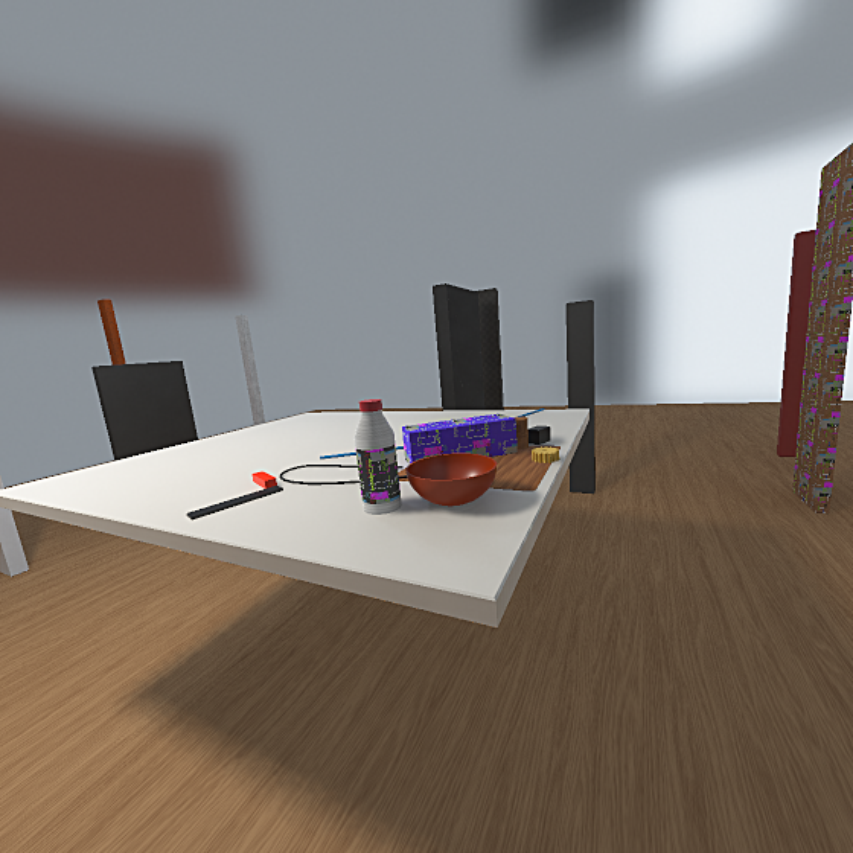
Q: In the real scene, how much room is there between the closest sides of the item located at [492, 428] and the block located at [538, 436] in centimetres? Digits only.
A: 5.1
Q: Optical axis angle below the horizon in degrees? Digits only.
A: 11
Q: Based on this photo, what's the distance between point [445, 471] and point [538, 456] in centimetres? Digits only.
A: 18.6
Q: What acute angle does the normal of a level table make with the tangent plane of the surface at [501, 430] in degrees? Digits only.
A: 0
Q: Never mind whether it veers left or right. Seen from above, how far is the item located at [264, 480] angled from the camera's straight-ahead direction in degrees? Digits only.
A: 39
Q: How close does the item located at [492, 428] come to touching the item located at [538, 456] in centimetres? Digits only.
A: 4.6
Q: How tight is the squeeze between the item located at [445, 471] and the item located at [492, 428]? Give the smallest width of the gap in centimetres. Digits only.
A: 10.4
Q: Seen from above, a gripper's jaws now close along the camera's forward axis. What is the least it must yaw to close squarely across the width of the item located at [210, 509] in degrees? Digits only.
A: 45
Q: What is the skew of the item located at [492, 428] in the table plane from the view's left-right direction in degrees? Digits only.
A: 14
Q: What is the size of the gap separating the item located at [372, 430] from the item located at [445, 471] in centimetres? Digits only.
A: 1.0
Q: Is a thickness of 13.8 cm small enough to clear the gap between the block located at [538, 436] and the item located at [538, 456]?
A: No
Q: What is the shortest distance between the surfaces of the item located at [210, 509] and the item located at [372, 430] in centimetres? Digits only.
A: 18.2
